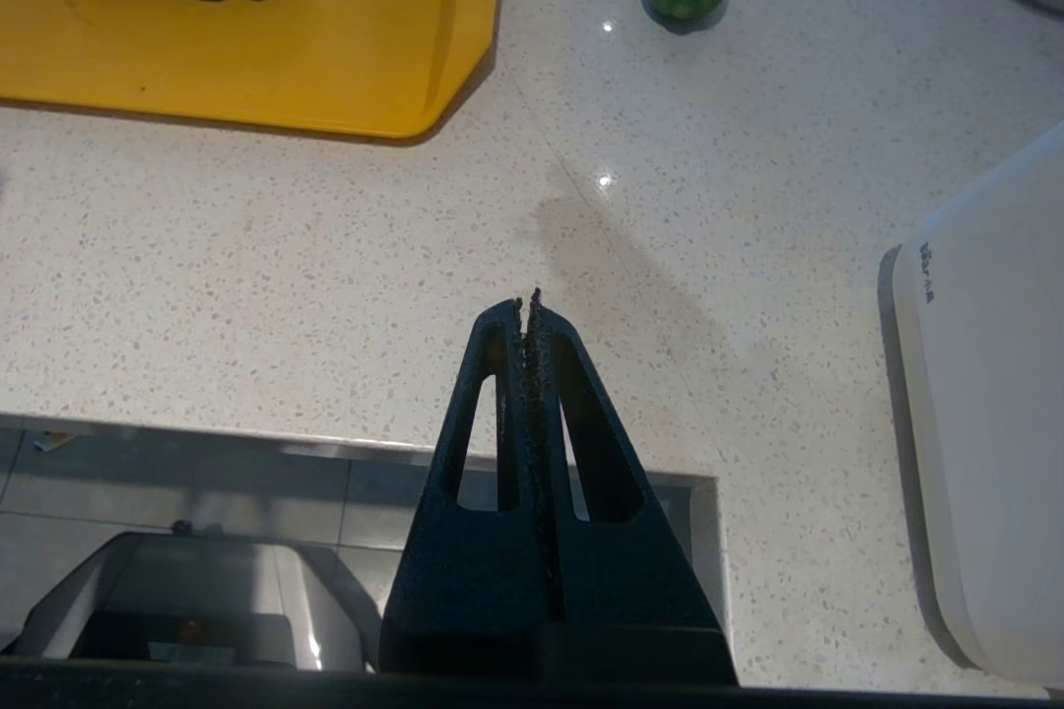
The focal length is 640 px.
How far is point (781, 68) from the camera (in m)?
0.42
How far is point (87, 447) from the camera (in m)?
1.13
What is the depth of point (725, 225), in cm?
37.6
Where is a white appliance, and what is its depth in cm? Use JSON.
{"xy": [989, 287], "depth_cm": 28.2}
